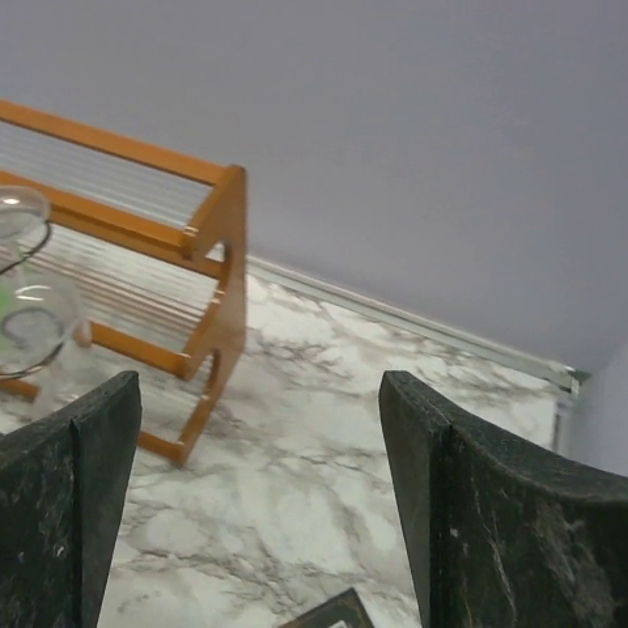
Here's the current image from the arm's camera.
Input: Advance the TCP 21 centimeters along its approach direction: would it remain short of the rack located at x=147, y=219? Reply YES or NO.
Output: YES
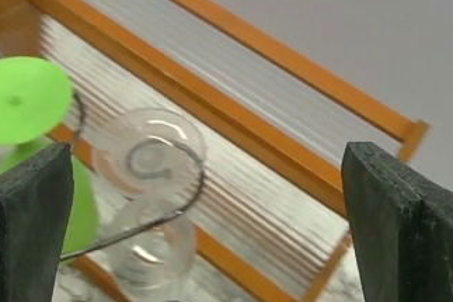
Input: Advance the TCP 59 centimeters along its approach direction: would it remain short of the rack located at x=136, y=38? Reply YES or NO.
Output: NO
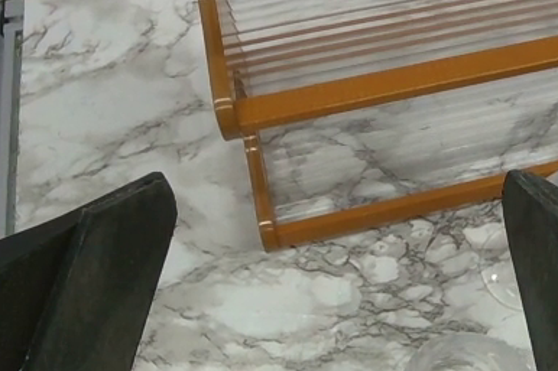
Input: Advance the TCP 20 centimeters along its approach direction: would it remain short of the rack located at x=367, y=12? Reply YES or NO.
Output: YES
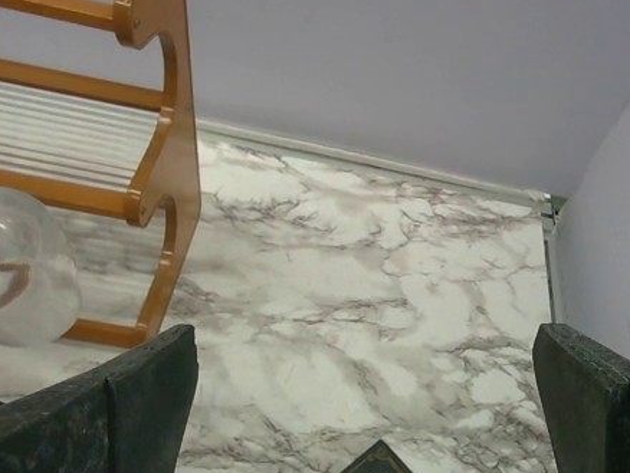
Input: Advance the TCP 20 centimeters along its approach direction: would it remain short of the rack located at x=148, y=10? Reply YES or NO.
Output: YES
